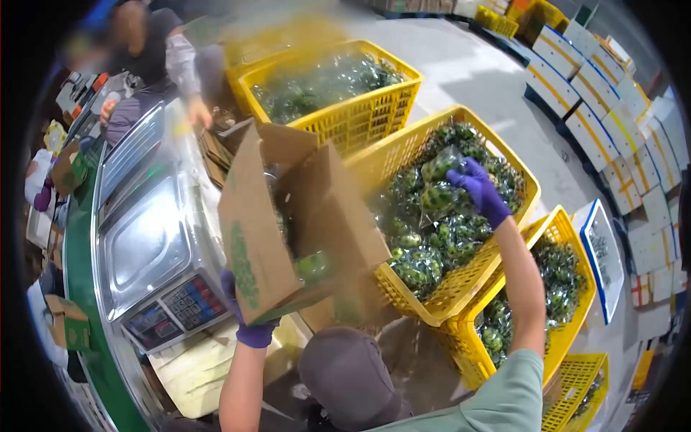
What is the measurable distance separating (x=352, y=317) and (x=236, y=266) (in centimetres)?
42.9

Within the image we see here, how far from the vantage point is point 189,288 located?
27.8 cm

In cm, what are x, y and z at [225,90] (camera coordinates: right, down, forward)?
(-77.7, -75.5, 94.7)

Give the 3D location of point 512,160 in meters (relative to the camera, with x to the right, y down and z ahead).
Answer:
(0.515, -0.203, 0.596)

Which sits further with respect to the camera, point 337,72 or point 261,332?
point 337,72

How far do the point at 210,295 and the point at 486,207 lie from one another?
511 millimetres

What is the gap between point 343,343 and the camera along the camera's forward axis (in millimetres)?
251

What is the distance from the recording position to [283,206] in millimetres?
382

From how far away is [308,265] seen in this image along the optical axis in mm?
275

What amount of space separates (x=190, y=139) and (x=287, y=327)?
597 millimetres

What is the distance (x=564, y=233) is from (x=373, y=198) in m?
0.752

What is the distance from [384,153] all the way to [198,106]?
0.712 meters

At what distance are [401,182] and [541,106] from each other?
6.091ft

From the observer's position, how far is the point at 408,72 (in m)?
0.707

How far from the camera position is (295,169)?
356 millimetres

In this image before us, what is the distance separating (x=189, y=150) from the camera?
454 millimetres

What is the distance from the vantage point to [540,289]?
262 millimetres

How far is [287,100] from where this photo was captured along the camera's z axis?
0.653 meters

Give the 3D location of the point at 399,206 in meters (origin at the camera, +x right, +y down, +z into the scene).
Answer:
(0.127, -0.045, 0.705)
